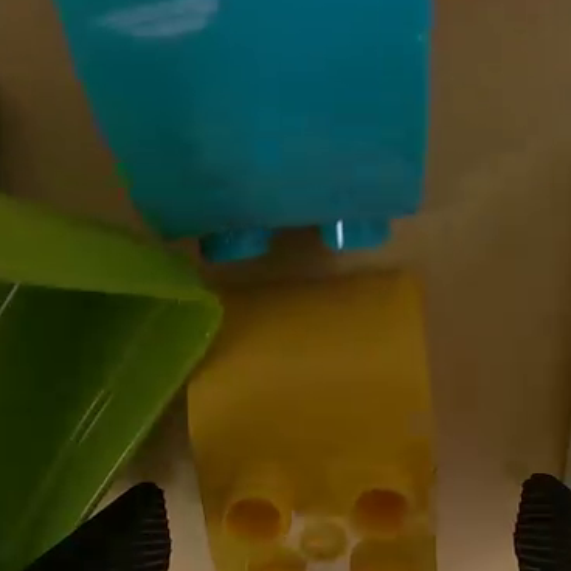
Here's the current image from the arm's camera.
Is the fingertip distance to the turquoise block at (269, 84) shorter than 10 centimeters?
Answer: Yes.
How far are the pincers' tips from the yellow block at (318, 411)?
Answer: The fingertips are 0.026 meters from the yellow block at (318, 411).
